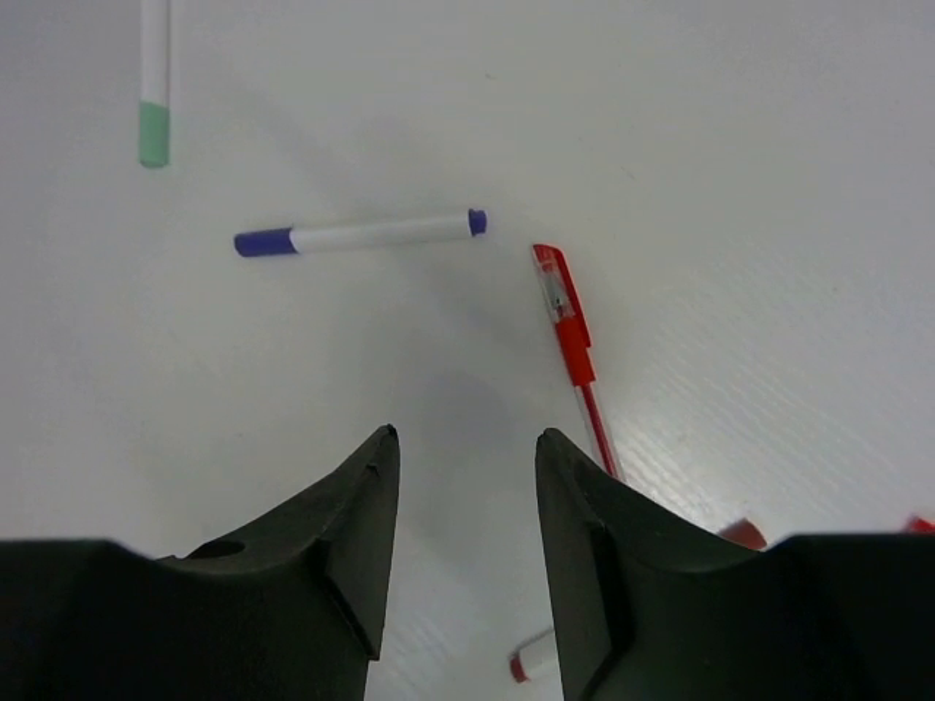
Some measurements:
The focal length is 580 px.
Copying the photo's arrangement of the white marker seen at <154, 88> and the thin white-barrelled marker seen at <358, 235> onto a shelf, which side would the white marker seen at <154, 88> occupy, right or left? left
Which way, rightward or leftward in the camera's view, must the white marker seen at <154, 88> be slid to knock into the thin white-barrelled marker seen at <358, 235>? rightward
